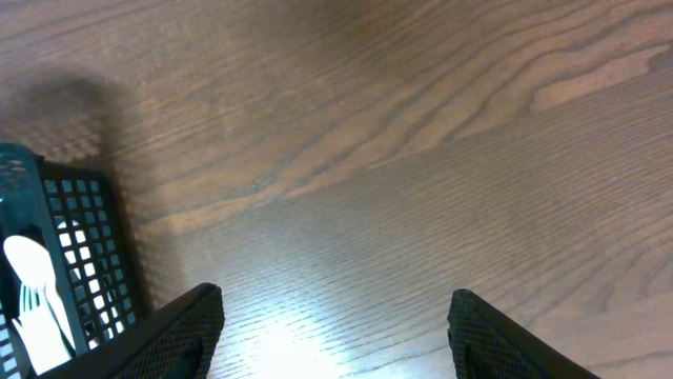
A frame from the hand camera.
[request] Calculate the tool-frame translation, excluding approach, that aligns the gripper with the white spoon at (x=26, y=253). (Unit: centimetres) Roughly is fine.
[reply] Left by 26 centimetres, down by 10 centimetres.
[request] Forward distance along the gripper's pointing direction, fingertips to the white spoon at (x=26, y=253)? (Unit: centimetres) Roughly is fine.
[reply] About 16 centimetres.
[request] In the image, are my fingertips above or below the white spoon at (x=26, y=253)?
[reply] Below.
